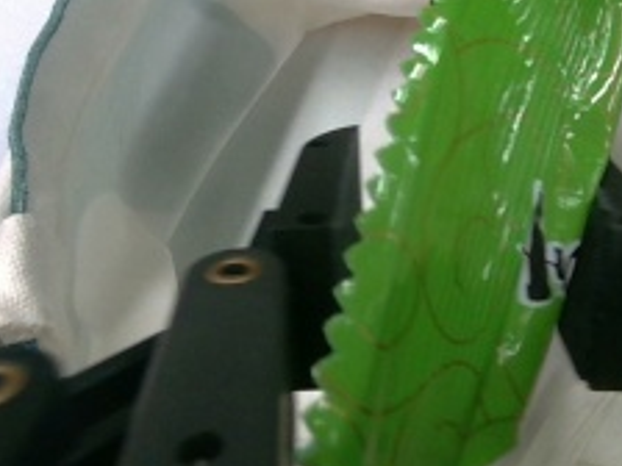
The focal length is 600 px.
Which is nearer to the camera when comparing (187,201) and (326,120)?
(187,201)

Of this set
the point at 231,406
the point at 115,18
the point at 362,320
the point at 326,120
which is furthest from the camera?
the point at 326,120

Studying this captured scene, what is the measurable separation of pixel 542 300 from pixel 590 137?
0.079ft

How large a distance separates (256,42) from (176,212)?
7.9 centimetres

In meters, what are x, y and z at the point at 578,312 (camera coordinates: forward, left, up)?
(0.079, -0.037, -0.011)

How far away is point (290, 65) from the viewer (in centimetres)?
28.2

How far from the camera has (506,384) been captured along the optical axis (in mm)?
81

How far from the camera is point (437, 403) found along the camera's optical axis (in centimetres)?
7.8

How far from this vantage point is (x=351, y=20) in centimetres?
29.1

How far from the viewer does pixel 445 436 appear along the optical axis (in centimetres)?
8.0

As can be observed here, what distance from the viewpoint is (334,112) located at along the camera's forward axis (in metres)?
0.275

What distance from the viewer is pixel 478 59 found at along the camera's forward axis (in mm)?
72

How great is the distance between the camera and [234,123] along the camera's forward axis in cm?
24.8

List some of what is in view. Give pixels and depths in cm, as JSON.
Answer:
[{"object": "packet", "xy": [495, 206], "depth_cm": 7.6}]

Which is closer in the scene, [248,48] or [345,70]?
[248,48]

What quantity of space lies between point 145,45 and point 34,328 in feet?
0.463

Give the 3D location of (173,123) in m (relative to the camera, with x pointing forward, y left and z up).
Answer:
(0.234, 0.050, 0.041)
